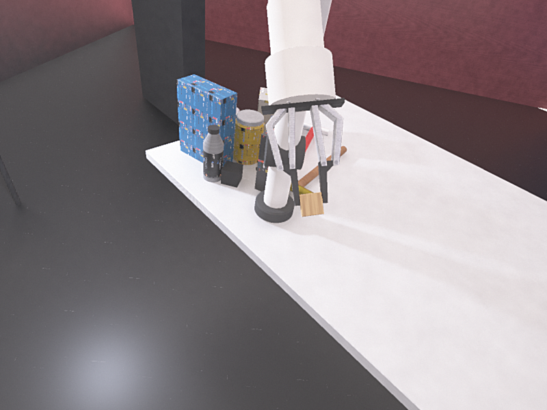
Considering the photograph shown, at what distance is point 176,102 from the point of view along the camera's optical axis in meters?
2.604

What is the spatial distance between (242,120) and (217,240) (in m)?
1.006

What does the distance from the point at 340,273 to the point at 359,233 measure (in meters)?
0.156

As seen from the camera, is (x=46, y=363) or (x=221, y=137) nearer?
(x=221, y=137)

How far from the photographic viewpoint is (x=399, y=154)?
123.9cm

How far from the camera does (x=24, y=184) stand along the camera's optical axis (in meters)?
1.975

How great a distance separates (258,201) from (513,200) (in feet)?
2.771

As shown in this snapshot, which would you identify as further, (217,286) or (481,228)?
(217,286)

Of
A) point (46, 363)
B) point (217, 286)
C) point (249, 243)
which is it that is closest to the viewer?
point (249, 243)

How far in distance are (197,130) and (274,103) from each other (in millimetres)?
611

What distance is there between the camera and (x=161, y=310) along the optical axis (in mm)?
1499

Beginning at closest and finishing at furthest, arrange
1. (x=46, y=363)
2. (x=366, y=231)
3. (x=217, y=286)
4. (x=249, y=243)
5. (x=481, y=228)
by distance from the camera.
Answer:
1. (x=249, y=243)
2. (x=366, y=231)
3. (x=481, y=228)
4. (x=46, y=363)
5. (x=217, y=286)

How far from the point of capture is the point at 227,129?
3.115 feet

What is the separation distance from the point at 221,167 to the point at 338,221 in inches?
13.87

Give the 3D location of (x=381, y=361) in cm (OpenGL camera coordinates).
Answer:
(20.1, -29.0, -63.7)

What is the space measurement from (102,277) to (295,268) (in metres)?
1.178

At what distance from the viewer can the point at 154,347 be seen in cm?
137.4

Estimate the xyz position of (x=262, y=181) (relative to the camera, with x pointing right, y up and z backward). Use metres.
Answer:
(-0.031, 0.065, -0.945)

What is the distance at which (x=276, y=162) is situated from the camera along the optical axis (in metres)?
0.420

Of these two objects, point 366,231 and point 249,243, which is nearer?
point 249,243

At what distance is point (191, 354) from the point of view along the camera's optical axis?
1373 millimetres

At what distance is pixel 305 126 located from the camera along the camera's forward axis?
1265 millimetres

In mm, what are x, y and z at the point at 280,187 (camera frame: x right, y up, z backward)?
(17, 42, -826)
